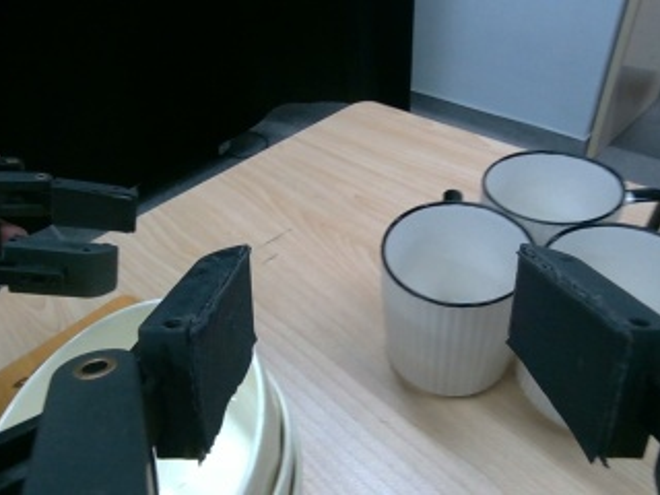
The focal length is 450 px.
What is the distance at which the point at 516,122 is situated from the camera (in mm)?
1601

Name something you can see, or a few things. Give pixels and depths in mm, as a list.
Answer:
- bowls (116,331): 216 mm

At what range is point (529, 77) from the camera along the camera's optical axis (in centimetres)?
147.5

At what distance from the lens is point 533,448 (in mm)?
255

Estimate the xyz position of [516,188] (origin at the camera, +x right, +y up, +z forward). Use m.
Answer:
(0.133, 0.042, 0.314)

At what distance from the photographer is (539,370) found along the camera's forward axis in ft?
0.28

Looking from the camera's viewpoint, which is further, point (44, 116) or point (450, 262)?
point (44, 116)

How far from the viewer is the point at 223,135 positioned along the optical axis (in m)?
1.50

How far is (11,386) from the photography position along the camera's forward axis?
1.071ft

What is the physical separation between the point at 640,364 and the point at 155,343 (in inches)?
2.82

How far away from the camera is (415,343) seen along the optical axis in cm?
25.8

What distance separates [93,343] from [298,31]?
4.922 ft

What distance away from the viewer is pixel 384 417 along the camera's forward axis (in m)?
0.28

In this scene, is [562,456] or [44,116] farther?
[44,116]

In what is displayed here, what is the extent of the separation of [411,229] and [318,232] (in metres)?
0.16

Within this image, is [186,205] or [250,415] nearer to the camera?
[250,415]

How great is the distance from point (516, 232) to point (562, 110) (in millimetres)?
1435

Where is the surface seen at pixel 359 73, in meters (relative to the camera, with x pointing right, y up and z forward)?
(0.105, 0.605, 1.549)
